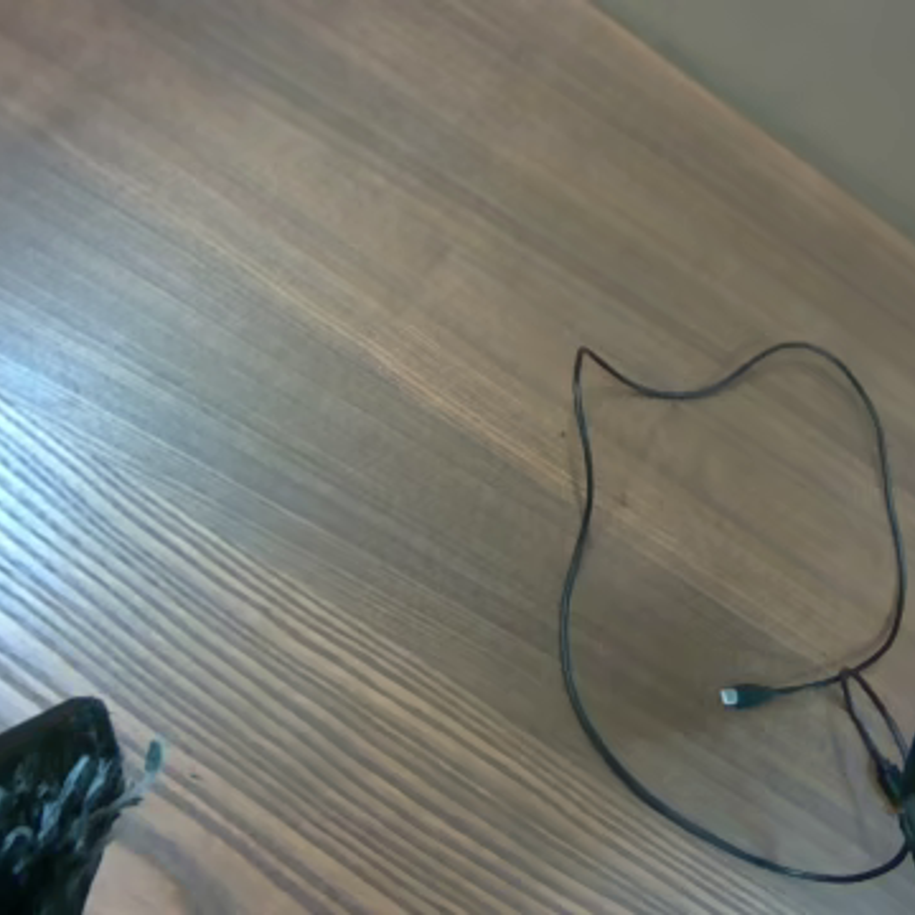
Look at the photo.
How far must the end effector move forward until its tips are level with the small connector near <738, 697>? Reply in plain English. That'd be 27.5 cm.
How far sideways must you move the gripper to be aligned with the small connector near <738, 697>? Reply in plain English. 11.7 cm to the right, more or less.
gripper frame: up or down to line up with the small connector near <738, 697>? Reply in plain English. It's down.
